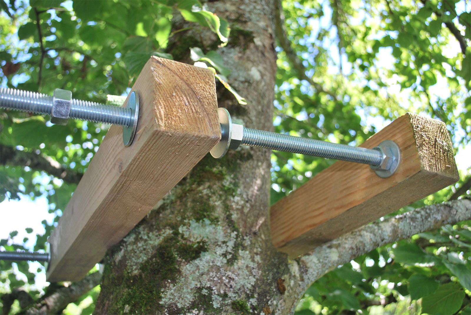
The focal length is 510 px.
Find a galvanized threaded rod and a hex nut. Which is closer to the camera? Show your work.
Galvanized threaded rod: pixel (311, 147), depth ≈ 56.2 cm
Hex nut: pixel (61, 106), depth ≈ 45.3 cm
Comparison: 45.3 < 56.2
Closer: hex nut
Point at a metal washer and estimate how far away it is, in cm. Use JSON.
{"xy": [134, 119], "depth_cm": 47.1}
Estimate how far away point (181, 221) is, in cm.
65.7
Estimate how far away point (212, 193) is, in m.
0.684
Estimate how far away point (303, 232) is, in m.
0.697
